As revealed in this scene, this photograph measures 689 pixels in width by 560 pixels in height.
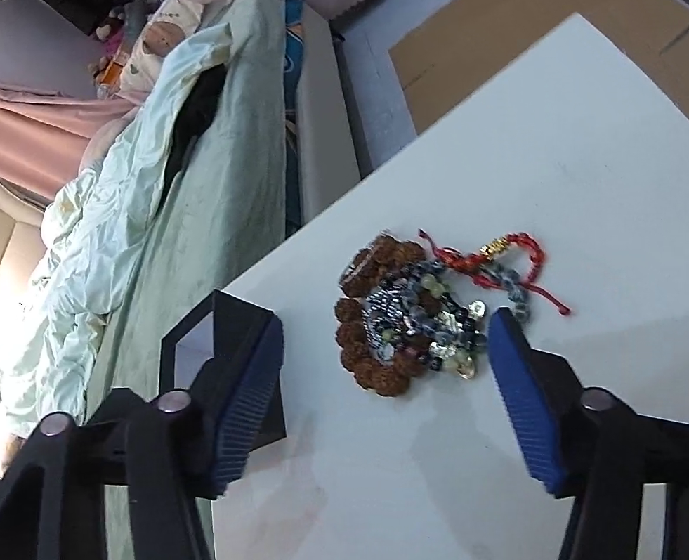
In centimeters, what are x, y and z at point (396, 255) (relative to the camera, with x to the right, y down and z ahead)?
(3.3, -1.5, 27.0)

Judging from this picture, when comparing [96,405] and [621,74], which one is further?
[96,405]

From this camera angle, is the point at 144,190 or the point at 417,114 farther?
the point at 417,114

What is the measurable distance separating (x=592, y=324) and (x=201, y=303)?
0.977ft

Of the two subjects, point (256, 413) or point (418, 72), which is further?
point (418, 72)

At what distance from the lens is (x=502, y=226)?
0.235 metres

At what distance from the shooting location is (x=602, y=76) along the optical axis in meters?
0.201

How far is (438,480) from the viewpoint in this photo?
214 mm

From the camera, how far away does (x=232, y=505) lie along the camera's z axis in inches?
13.20

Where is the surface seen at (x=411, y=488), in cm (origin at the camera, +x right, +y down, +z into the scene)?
(3.5, 12.1, 22.5)

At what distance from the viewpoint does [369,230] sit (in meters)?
0.323

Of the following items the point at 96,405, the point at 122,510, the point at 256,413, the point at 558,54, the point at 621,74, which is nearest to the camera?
the point at 256,413

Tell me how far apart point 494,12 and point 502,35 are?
0.116 metres

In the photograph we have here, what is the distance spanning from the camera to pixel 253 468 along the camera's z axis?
33.3cm

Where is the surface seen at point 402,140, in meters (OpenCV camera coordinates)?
(0.147, -0.358, 1.064)

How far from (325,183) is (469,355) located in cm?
64.7

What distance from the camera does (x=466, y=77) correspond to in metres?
0.956

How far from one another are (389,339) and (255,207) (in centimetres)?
43.9

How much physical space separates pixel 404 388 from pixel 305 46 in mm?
1171

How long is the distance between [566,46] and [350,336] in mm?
242

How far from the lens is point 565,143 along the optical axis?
0.214 m

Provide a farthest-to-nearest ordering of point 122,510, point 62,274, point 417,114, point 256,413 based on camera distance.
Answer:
point 62,274, point 417,114, point 122,510, point 256,413

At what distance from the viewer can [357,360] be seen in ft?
0.895
